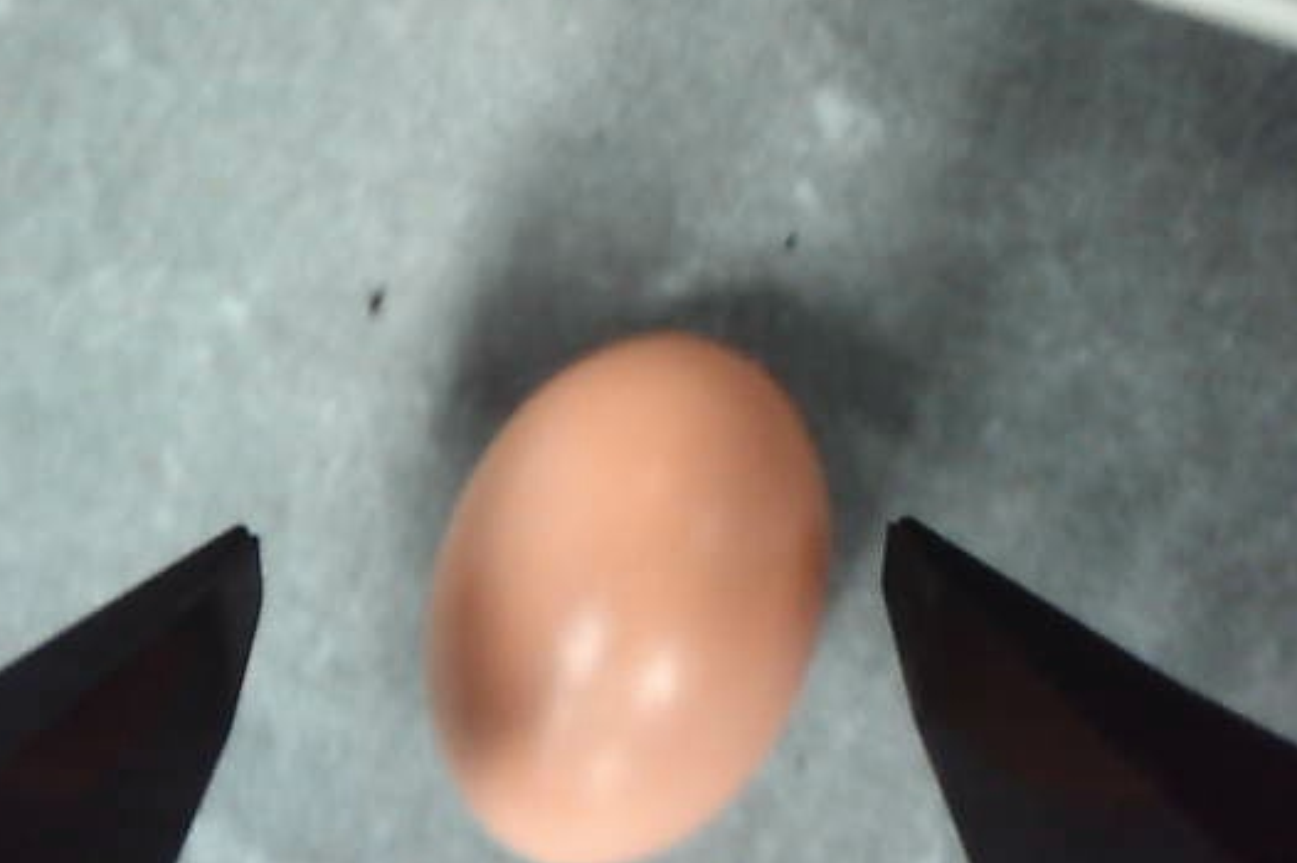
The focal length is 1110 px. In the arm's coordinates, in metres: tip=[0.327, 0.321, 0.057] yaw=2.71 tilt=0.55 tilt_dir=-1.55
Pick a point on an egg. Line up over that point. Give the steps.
Egg: pixel (632, 600)
Where the gripper would land: (580, 559)
Gap right in the image ≈ 0.008 m
Gap up in the image ≈ -0.002 m
Image right, in the arm's axes = (cos(yaw), sin(yaw)) = (cos(2.71), sin(2.71)) = (-0.908, 0.418)
Image up, in the arm's axes = (-sin(yaw), cos(yaw)) = (-0.418, -0.908)
Move = gap right × image right + gap up × image up = 0.008 × (-0.908, 0.418) + (-0.002) × (-0.418, -0.908) = (-0.006, 0.005) m
Target = tip + move = (0.327, 0.321) + (-0.006, 0.005) = (0.321, 0.326) m
Distance to move = √((-0.006)² + 0.005²) = 0.008 m
Already lined up (within 0.02 m)? 0.008 < 0.02, so yes
